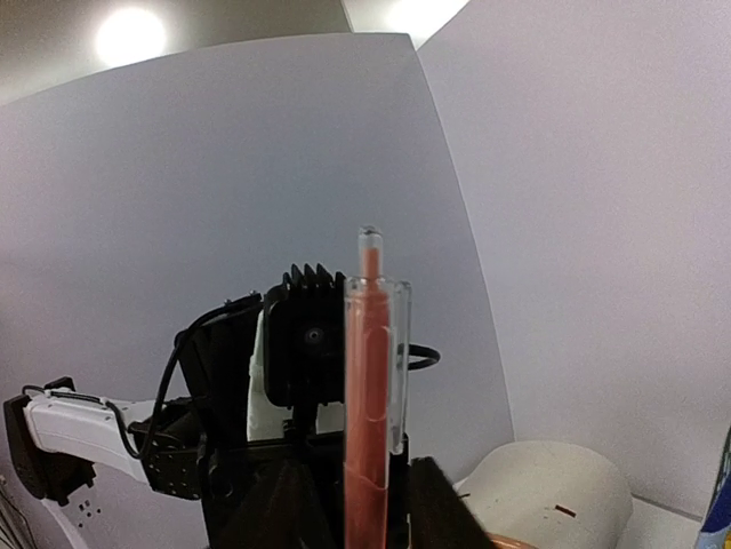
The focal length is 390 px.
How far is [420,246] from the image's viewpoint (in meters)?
0.752

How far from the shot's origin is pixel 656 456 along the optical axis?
1.509 ft

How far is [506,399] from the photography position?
2.690ft

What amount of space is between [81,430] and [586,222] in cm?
68.2

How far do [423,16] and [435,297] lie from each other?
620 millimetres

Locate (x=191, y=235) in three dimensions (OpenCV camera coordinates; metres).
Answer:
(-0.271, -0.065, 0.601)

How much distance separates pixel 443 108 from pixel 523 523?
746 mm

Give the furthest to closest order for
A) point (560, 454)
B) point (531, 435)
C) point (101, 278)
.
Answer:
point (531, 435) → point (101, 278) → point (560, 454)

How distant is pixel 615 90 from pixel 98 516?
859 millimetres

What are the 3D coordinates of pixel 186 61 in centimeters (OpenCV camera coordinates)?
(-31.2, -39.2, 60.1)

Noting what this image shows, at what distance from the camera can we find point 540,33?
48.3cm

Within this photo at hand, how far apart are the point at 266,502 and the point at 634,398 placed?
0.644m

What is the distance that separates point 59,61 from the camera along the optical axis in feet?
2.693

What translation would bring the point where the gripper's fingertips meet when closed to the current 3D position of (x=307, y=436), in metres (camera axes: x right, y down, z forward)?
(-0.021, 0.019, 0.069)

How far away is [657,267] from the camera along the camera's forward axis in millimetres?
427

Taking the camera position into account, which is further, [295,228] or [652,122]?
[295,228]

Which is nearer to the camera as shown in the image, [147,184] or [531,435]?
[147,184]

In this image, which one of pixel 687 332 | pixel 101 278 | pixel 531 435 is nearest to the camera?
pixel 687 332

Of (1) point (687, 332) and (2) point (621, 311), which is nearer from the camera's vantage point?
(1) point (687, 332)

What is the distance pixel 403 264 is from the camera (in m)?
0.736

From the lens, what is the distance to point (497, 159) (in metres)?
0.669

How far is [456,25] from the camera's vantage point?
2.098 feet

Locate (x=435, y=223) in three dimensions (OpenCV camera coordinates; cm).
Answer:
(15.6, -10.3, 76.7)

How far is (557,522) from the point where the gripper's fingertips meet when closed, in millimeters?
306

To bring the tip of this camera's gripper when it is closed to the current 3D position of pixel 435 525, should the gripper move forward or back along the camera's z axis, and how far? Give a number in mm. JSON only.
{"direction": "back", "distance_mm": 27}

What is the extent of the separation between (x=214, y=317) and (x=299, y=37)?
679 millimetres

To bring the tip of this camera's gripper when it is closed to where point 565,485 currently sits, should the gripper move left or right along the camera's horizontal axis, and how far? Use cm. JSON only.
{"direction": "right", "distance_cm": 20.8}
